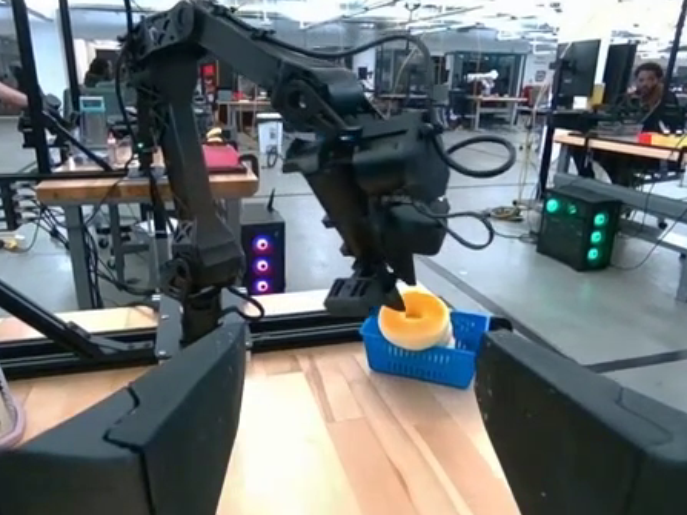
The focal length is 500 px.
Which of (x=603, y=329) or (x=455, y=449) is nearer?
(x=455, y=449)

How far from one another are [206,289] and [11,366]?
259 mm

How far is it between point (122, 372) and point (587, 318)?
2650 mm

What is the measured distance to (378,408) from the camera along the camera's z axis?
580 mm

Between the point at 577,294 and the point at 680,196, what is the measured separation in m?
0.957

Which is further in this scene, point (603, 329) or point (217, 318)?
point (603, 329)

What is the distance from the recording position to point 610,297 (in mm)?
3007

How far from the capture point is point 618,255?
11.924 ft

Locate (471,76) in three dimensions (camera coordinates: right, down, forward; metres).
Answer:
(1.281, -1.835, 5.108)

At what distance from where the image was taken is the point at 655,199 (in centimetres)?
314.3

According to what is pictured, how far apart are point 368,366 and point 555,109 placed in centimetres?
345.1

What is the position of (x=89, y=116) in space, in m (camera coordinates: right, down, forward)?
(-1.326, -0.738, 2.523)

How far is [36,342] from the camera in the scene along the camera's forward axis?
25.59 inches

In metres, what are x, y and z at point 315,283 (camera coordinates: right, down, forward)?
(-0.172, 0.158, 3.002)

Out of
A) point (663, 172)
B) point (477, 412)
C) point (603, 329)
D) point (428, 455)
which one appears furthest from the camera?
point (663, 172)

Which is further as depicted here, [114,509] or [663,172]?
[663,172]

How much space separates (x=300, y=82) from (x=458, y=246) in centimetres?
347.2

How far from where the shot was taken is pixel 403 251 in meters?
0.501

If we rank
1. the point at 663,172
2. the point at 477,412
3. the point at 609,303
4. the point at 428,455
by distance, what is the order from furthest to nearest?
the point at 663,172 → the point at 609,303 → the point at 477,412 → the point at 428,455

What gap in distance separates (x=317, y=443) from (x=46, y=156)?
1750 millimetres

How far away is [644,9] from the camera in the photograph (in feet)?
13.141

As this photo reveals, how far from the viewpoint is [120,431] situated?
2.33 inches

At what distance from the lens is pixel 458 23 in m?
4.886
